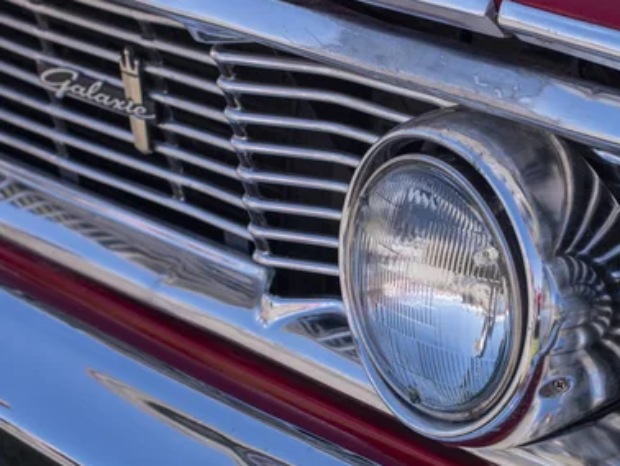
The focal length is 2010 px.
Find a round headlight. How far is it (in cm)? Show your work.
Location: (486, 279)
Endpoints: (423, 115), (545, 434)
Apparent size = sqrt((545 - 423)^2 + (434 - 115)^2) = 342 px
Real size ≈ 17.9 cm
Distance = focal length * real size / apparent size = 2010 * 17.9 / 342 = 105.2 cm
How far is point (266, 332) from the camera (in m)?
1.223
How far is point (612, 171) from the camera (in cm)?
105.1
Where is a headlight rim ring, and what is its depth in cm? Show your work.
Location: (514, 281)
Endpoints: (428, 156), (448, 435)
Apparent size = sqrt((448 - 428)^2 + (435 - 156)^2) = 280 px
Real size ≈ 15.0 cm
Distance = focal length * real size / apparent size = 2010 * 15.0 / 280 = 107.7 cm
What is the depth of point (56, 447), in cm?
125.2
